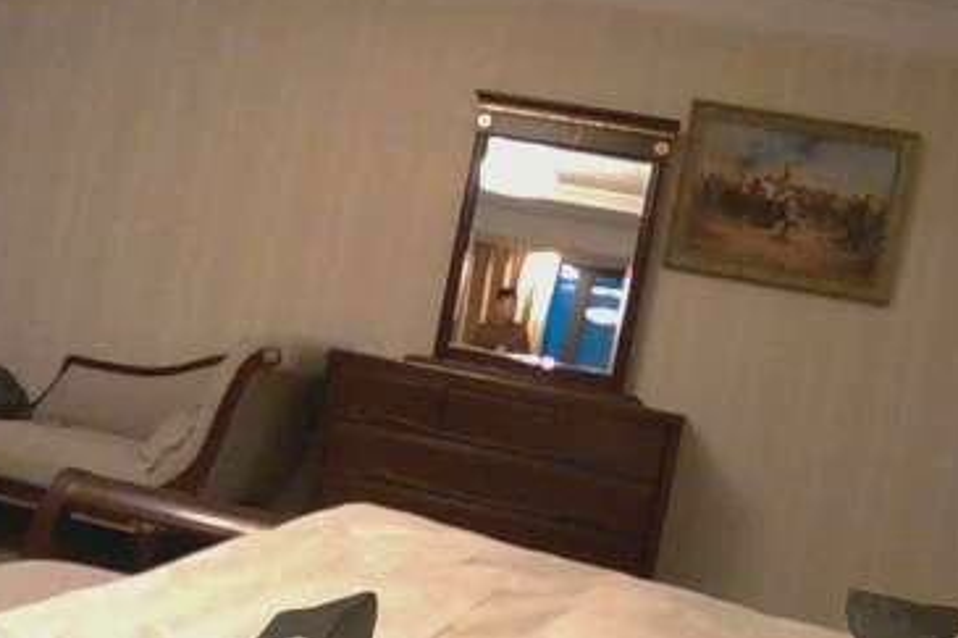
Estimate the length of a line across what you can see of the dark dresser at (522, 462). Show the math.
True size ≈ 108.5 cm
Endpoints: (327, 419), (668, 494)
Apparent size = √((668 - 327)² + (494 - 419)²) = 349 px
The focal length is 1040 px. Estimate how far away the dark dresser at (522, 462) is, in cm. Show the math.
Distance from the camera = focal length · true size / apparent size = 1040 · 108.5 / 349 = 323.3 cm
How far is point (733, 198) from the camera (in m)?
3.56
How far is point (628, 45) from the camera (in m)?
3.62
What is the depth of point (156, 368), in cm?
375.7
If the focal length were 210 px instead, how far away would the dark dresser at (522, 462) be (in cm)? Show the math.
Distance from the camera = focal length · true size / apparent size = 210 · 108.5 / 349 = 65.3 cm
